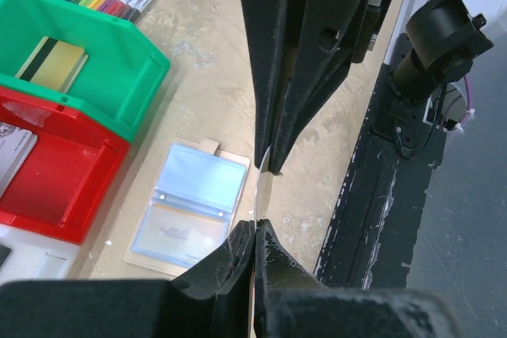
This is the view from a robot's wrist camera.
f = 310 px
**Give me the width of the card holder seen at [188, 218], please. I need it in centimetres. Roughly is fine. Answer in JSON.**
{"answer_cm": 10}

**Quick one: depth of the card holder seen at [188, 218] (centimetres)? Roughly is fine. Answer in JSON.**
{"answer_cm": 36}

